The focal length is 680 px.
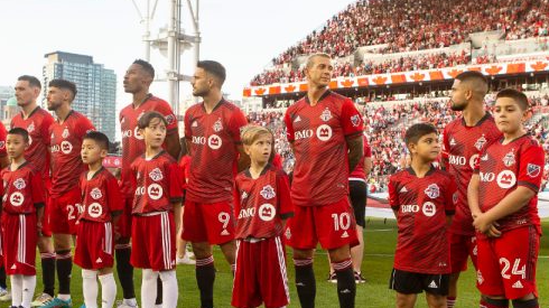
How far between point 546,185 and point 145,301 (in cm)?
2519

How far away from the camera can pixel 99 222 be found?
5816mm

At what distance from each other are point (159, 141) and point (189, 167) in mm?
578

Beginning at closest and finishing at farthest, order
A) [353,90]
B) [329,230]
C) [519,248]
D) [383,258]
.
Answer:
[519,248], [329,230], [383,258], [353,90]

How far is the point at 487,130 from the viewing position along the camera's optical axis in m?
5.38

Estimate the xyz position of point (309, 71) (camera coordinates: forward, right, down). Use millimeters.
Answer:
(5725, 292, -696)

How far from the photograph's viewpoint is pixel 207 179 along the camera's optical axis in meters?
6.14

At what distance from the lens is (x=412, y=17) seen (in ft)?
139

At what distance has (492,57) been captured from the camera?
120ft

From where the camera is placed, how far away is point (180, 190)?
5.79m

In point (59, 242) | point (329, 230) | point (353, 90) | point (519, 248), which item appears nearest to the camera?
point (519, 248)

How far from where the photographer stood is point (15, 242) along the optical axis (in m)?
6.32

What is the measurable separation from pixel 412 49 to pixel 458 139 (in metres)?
35.9

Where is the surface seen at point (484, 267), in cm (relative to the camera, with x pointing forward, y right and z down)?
(481, 143, 78)

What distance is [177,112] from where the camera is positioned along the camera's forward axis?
3986 centimetres

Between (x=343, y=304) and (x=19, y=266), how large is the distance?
3.04 metres

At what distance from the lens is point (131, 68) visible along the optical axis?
659 centimetres

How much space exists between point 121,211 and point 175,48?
3275 centimetres

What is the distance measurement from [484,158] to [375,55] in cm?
3758

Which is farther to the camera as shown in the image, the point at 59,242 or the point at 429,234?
the point at 59,242

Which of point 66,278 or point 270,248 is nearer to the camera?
point 270,248

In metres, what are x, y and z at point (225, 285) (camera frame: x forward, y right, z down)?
(8.54, -0.62, 1.65)
